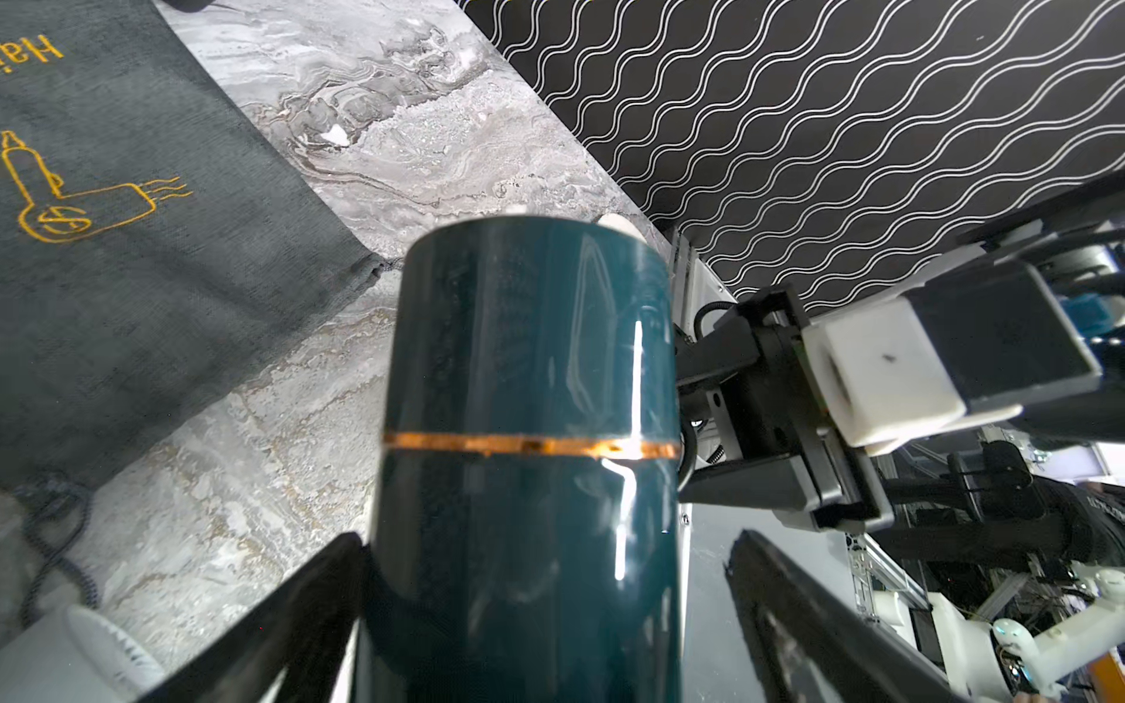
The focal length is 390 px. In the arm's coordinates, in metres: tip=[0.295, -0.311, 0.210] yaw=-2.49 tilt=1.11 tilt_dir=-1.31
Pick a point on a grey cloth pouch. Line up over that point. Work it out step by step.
Grey cloth pouch: at (177, 259)
Spot straight below the gripper: (554, 555)
Gap right in the picture ≈ -0.131 m
Gap up in the picture ≈ 0.144 m
Picture right, in the arm's axes = (cos(yaw), sin(yaw)) = (cos(-2.49), sin(-2.49)) = (-0.795, -0.606)
Picture up, in the arm's axes = (-sin(yaw), cos(yaw)) = (0.606, -0.795)
Move = gap right × picture right + gap up × picture up = -0.131 × (-0.795, -0.606) + 0.144 × (0.606, -0.795) = (0.191, -0.035) m
Goal = tip + move = (0.295, -0.311) + (0.191, -0.035) = (0.486, -0.346) m
Distance to move = √(0.191² + (-0.035)²) = 0.194 m
Lined up to begin with (within 0.02 m)? 0.194 ≥ 0.02, so no
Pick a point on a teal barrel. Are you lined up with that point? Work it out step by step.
Teal barrel: at (529, 318)
Spot straight below the gripper: (554, 555)
Gap right in the picture ≈ -0.032 m
Gap up in the picture ≈ 0.036 m
Picture right, in the arm's axes = (cos(yaw), sin(yaw)) = (cos(-2.49), sin(-2.49)) = (-0.795, -0.606)
Picture up, in the arm's axes = (-sin(yaw), cos(yaw)) = (0.606, -0.795)
Move = gap right × picture right + gap up × picture up = -0.032 × (-0.795, -0.606) + 0.036 × (0.606, -0.795) = (0.047, -0.009) m
Goal = tip + move = (0.295, -0.311) + (0.047, -0.009) = (0.342, -0.320) m
Distance to move = √(0.047² + (-0.009)²) = 0.048 m
Lined up (within 0.02 m)? 0.048 ≥ 0.02, so no
